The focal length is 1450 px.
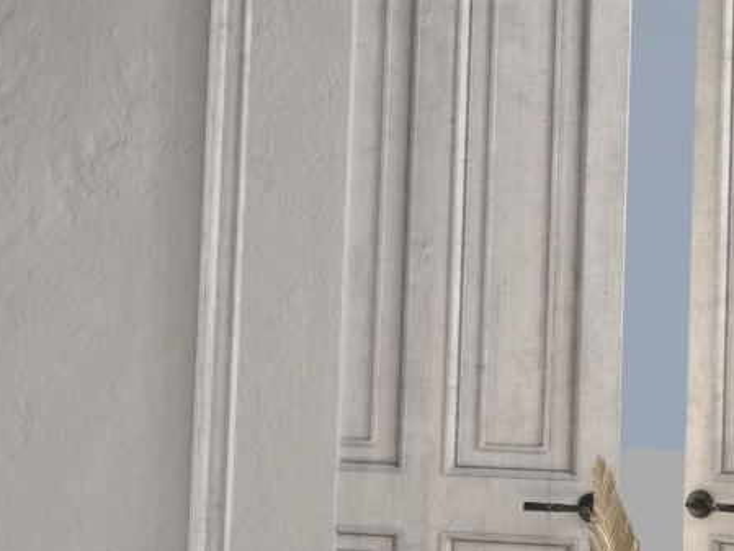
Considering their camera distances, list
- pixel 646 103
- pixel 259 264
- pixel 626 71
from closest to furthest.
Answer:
pixel 626 71, pixel 259 264, pixel 646 103

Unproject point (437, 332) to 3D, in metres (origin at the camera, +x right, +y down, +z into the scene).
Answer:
(0.19, 0.16, 3.97)

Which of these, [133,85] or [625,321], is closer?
[133,85]

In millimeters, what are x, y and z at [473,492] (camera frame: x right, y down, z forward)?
(286, 587, 3886)

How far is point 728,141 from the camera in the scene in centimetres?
410

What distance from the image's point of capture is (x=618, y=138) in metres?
3.84

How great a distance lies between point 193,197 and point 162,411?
24.5 inches

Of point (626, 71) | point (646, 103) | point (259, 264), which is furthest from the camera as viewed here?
point (646, 103)

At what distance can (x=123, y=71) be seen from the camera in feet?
14.3

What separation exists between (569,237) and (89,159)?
4.80 feet

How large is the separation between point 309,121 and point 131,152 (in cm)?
56

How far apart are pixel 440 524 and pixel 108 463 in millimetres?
1013

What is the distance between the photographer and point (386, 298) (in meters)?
4.05

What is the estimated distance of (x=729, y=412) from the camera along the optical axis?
402 centimetres

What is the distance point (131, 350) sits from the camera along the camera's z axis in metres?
4.27

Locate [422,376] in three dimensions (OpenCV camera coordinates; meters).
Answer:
(0.15, 0.28, 3.97)

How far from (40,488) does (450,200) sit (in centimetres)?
149

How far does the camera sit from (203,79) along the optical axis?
427cm

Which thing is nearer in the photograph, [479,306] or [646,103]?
[479,306]

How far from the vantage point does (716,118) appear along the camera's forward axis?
4.12 m

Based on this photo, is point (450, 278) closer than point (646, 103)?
Yes

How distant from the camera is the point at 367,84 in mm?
4129

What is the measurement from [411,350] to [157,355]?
30.0 inches
